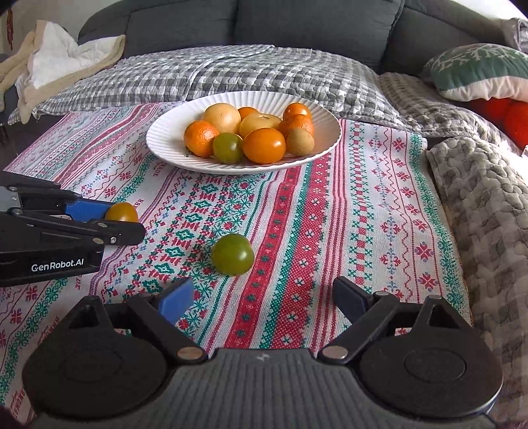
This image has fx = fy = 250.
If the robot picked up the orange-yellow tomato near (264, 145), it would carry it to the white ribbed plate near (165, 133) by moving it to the left in the frame.
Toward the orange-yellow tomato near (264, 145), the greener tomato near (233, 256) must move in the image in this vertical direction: up.
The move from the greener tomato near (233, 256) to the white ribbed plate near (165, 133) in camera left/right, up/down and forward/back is 91 millimetres to the left, 123 millimetres up and 96 millimetres forward.
